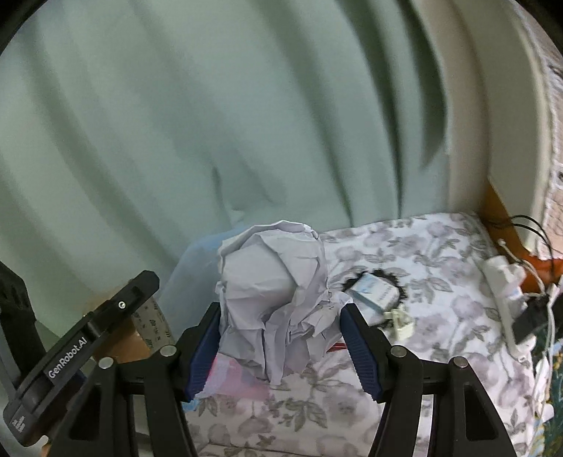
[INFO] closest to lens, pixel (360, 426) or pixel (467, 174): pixel (360, 426)
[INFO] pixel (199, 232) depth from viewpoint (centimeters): 51.8
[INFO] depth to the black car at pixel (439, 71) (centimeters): No black car in this image.
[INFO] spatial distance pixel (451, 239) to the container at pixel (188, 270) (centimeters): 55.4
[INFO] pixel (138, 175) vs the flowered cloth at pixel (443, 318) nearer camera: flowered cloth at pixel (443, 318)
